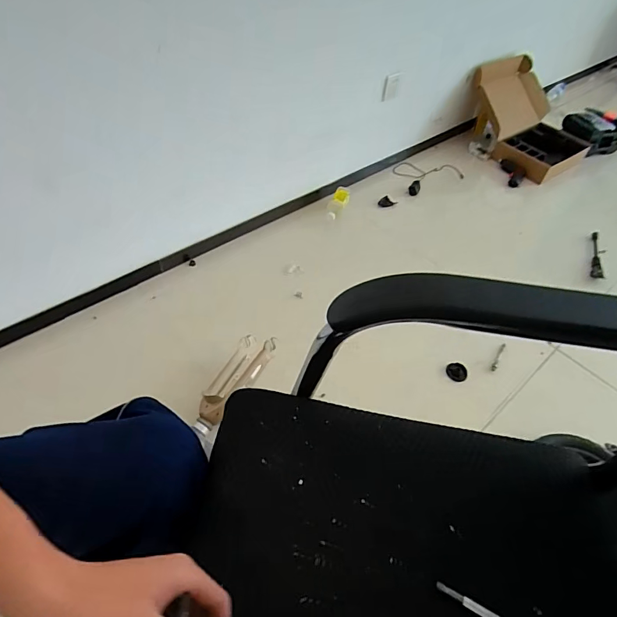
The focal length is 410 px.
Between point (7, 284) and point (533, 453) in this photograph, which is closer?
point (533, 453)

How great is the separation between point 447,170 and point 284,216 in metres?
0.788

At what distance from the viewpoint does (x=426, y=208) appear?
61.50 inches

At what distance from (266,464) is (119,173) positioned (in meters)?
0.660

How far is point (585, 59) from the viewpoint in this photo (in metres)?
2.148

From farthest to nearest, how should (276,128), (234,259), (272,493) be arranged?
(234,259) → (276,128) → (272,493)

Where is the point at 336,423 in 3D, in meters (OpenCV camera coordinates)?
(0.033, 0.134, 0.480)

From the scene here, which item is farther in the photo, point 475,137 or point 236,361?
point 475,137

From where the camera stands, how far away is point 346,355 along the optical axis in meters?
1.163

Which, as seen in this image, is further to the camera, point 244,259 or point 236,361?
point 244,259

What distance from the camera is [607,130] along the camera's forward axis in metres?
1.802

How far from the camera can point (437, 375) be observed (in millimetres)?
1117

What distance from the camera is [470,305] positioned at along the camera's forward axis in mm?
347

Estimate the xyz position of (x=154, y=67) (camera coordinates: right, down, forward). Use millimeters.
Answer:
(-217, -339, 582)

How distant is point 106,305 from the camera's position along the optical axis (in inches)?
45.21

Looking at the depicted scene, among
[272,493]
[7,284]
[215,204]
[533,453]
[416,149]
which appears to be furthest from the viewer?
[416,149]

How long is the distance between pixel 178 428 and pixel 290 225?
1.090m

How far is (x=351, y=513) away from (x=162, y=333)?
0.841 m

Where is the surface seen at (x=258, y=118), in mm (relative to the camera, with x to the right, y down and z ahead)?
(-116, -436, 947)

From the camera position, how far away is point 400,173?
5.528 feet

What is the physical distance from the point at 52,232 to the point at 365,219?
98.5 centimetres

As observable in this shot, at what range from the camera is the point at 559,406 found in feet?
3.454

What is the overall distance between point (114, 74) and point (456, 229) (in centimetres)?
125.0
